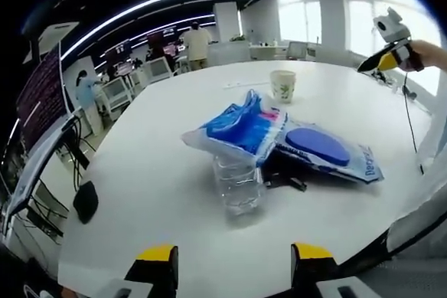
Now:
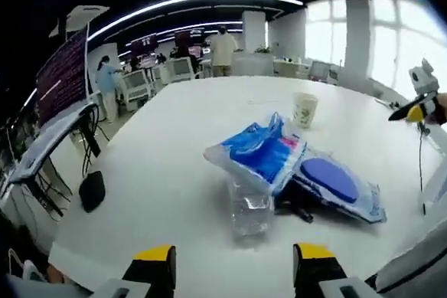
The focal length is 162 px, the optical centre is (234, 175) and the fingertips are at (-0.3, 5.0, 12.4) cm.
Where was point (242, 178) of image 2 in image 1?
[224, 155]
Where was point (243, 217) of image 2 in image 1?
[232, 194]
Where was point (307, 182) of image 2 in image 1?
[293, 151]
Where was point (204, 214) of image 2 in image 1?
[196, 202]
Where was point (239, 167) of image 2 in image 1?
[218, 143]
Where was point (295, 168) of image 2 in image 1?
[278, 138]
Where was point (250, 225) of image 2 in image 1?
[242, 203]
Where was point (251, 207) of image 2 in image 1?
[238, 183]
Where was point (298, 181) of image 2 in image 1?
[284, 151]
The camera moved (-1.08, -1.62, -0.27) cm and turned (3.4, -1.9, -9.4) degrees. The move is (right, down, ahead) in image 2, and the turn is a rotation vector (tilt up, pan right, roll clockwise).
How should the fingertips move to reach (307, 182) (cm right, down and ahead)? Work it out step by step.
In image 1: (293, 151)
Lens distortion: too large to triangulate
Depth by eye ≈ 20.7 cm
Right of the camera ≈ 10.0 cm
Down from the camera ≈ 1.0 cm
From the fingertips = (right, down, depth) − fingertips = (10.0, 1.0, 20.7) − (-0.3, 5.0, 12.4) = (10.3, -4.0, 8.3) cm
Would closing now pinch that exact spot? no
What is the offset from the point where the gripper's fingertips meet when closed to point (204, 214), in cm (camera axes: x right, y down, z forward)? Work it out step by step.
In image 1: (196, 202)
Lens distortion: small
Corrected for the turn = (196, 202) rotated by (-3.4, 1.9, 9.4) degrees = (197, 206)
Parallax in y = 206 − 214 = -8 px, too small to triangulate
Depth by eye ≈ 21.6 cm
Right of the camera ≈ -4.2 cm
Down from the camera ≈ 5.4 cm
From the fingertips = (right, down, depth) − fingertips = (-4.2, 5.4, 21.6) − (-0.3, 5.0, 12.4) = (-3.9, 0.4, 9.2) cm
Would closing now pinch that exact spot? no
